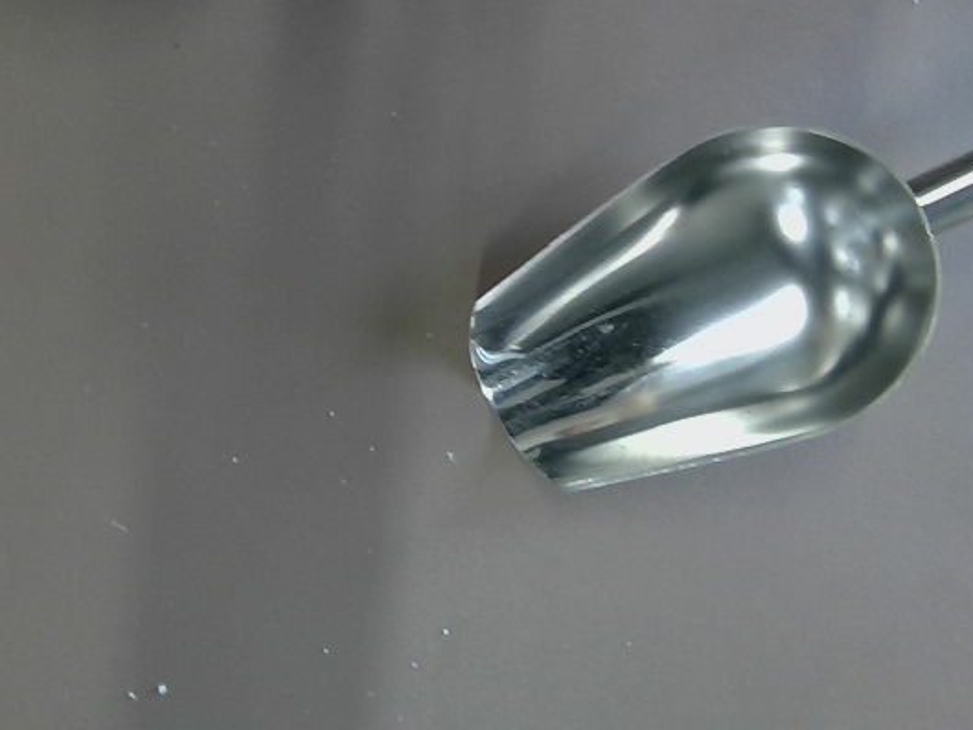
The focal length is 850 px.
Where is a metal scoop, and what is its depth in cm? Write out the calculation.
Pixel: (747, 296)
Edges: (769, 130), (847, 417)
Apparent span = sqrt((847 - 769)**2 + (417 - 130)**2) = 297 px
Actual span ~ 9.3 cm
Depth = focal length * actual span / apparent span = 850 * 9.3 / 297 = 26.6 cm
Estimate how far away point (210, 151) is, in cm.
29.0
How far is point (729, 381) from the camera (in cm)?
27.2
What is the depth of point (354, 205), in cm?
29.1
